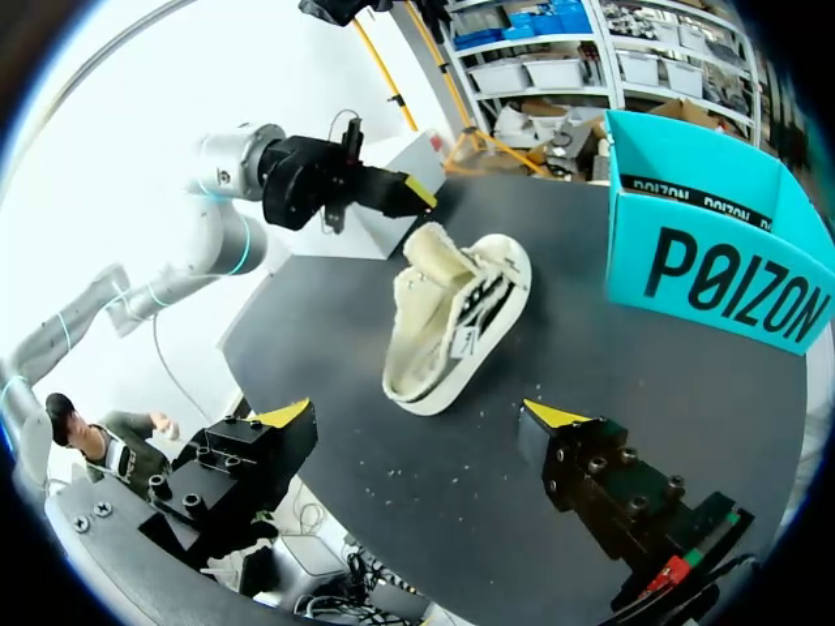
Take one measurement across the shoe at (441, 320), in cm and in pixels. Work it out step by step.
True span ~ 13.0 cm
Edge pixels: (395, 313), (506, 332)
Apparent span = sqrt((506 - 395)**2 + (332 - 313)**2) = 113 px
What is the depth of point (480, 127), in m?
2.073
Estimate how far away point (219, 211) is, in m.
0.245
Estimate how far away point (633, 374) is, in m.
0.224
